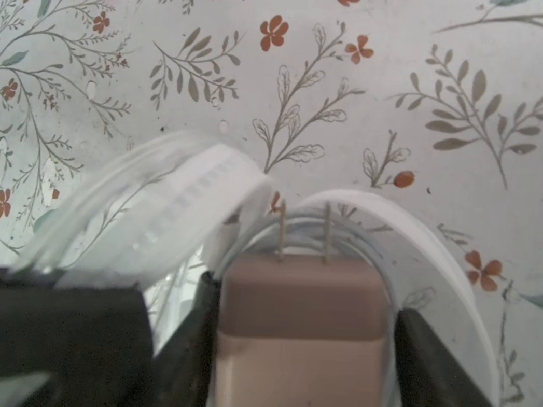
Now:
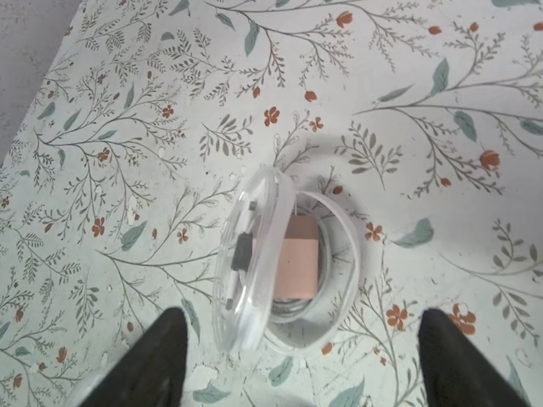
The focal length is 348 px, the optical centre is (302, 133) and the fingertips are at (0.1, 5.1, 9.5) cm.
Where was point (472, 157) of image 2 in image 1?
out of view
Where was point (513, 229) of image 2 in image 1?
out of view
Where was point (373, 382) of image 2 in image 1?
out of view
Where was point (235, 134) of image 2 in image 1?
[209, 63]
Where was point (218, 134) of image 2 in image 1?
[181, 62]
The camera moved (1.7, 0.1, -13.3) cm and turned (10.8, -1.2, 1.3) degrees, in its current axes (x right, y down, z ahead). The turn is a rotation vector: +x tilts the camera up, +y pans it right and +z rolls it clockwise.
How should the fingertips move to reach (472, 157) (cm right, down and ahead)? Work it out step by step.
Match in image 1: out of view, so can't triangulate
Depth by eye ≈ 23.3 cm
Right of the camera = (x − centre x) × depth ÷ focal length = (472 − 302) × 23.3 ÷ 348 = 11.4 cm
Down from the camera = (y − centre y) × depth ÷ focal length = (157 − 133) × 23.3 ÷ 348 = 1.6 cm
Offset = (right, down, depth) − fingertips = (11.4, 1.6, 23.3) − (0.1, 5.1, 9.5) = (11.3, -3.5, 13.8) cm
Between the fingers? no
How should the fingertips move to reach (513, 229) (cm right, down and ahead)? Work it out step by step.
Match in image 1: out of view, so can't triangulate
Depth by eye ≈ 20.9 cm
Right of the camera ≈ 12.7 cm
Down from the camera ≈ 5.4 cm
Offset = (right, down, depth) − fingertips = (12.7, 5.4, 20.9) − (0.1, 5.1, 9.5) = (12.6, 0.3, 11.4) cm
Between the fingers? no
